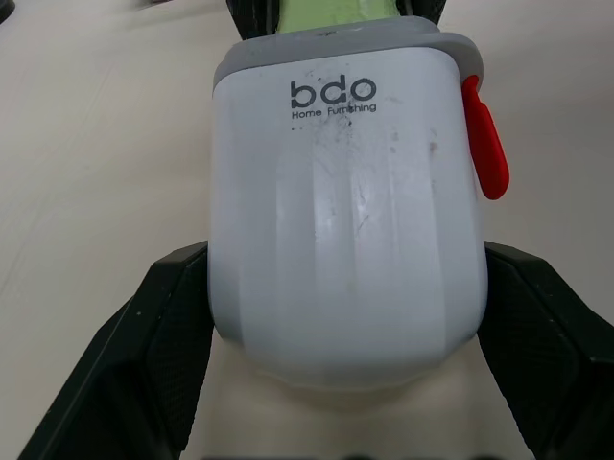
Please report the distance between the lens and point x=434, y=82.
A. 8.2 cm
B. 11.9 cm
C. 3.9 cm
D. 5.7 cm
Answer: A. 8.2 cm
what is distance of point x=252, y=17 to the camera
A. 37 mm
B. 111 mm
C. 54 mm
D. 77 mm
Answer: B. 111 mm
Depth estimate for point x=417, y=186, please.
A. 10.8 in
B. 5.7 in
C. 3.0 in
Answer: C. 3.0 in
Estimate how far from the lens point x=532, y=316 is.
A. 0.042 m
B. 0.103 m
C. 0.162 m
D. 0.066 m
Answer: D. 0.066 m
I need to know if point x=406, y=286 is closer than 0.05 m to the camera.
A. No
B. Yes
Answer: A. No
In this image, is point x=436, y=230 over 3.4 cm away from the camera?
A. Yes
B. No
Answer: A. Yes
